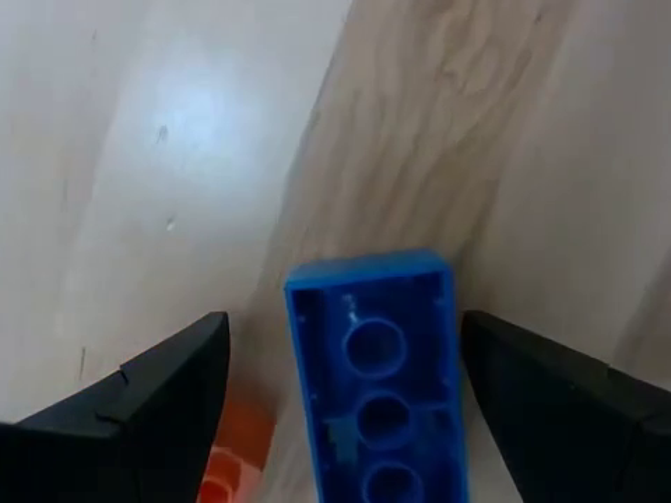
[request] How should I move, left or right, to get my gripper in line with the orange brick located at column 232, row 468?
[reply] left
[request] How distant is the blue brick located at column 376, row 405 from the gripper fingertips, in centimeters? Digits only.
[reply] 2.0
